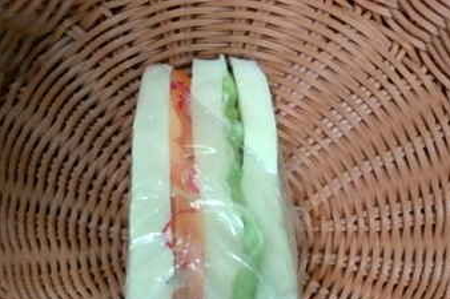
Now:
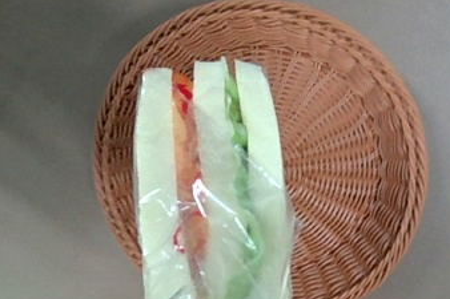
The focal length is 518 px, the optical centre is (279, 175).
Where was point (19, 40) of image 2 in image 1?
out of view
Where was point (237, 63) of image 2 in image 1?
moved
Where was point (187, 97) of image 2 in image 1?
moved
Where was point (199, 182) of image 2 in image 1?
moved
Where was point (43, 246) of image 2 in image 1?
out of view
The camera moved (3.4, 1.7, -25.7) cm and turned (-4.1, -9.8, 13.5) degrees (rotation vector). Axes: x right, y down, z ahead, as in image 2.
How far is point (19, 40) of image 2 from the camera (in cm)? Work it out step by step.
In image 1: out of view, so can't triangulate
Depth ≈ 49.9 cm
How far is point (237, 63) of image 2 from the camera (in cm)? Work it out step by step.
In image 1: it moved, so can't triangulate
Depth ≈ 17.3 cm
